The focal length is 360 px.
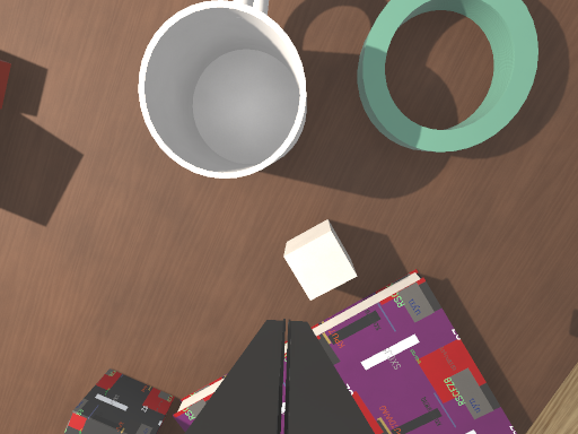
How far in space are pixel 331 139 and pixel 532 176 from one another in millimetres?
142

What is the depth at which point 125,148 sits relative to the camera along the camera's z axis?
25.7 cm

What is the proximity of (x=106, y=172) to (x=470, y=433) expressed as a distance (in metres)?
0.336

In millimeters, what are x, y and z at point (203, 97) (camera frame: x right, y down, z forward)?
(-58, -81, 243)

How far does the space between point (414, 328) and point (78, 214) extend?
263 mm

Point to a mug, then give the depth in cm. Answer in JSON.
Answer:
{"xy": [222, 88], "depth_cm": 24.1}

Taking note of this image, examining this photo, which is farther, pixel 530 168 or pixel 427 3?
pixel 530 168

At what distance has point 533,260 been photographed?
0.259 metres

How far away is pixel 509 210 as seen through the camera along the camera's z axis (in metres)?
0.252

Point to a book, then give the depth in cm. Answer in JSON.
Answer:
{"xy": [397, 366], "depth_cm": 26.2}

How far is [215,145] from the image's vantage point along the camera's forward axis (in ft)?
0.818

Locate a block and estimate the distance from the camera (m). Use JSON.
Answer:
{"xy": [318, 260], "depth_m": 0.230}

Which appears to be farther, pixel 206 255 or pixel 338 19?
pixel 206 255

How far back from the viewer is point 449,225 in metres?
0.257

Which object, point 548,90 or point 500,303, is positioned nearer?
point 548,90

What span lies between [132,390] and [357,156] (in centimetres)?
25.3

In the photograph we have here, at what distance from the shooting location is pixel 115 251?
0.274 metres

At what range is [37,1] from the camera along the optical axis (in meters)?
0.240

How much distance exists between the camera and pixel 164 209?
0.869ft

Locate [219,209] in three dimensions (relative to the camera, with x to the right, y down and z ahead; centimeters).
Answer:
(-5.1, -0.5, 26.3)
